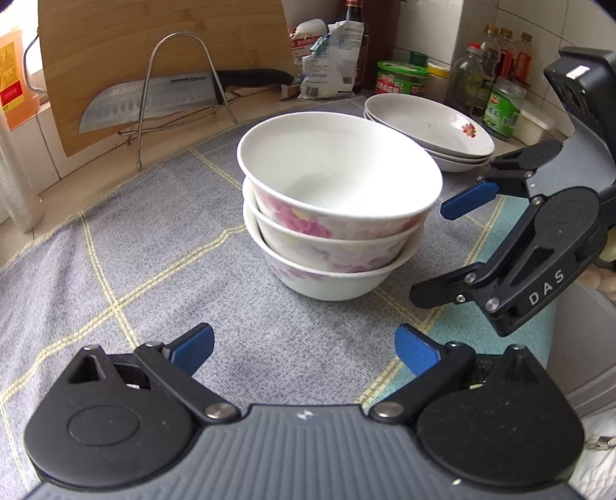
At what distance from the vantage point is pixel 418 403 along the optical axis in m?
0.060

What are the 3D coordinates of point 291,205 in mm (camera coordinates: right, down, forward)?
(-5, -21, 114)

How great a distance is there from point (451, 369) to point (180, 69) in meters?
0.378

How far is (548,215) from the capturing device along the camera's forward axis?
0.103 metres

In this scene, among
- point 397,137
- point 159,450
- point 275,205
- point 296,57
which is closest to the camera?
point 159,450

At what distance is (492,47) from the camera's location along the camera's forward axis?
0.402 m

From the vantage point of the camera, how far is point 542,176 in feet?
0.416

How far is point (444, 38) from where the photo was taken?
1.355 ft

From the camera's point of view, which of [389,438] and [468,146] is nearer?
[389,438]

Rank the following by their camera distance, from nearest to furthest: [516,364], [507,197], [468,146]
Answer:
[516,364], [507,197], [468,146]

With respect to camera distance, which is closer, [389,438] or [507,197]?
[389,438]

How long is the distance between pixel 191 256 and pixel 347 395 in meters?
0.148

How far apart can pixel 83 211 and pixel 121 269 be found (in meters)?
0.114

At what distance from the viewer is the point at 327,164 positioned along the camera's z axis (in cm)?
19.3

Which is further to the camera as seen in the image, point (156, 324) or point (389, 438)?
point (156, 324)

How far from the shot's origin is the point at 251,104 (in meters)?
0.427

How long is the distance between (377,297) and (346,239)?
0.088 m

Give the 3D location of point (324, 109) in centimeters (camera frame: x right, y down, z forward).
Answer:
(3.1, -23.8, 41.5)

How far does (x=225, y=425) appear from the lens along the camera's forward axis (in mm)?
51

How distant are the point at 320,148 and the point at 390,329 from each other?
0.131 meters

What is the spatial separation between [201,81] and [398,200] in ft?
0.927

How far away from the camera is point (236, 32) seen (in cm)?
29.6

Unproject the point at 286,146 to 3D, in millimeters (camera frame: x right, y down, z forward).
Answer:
(-12, -73, 179)
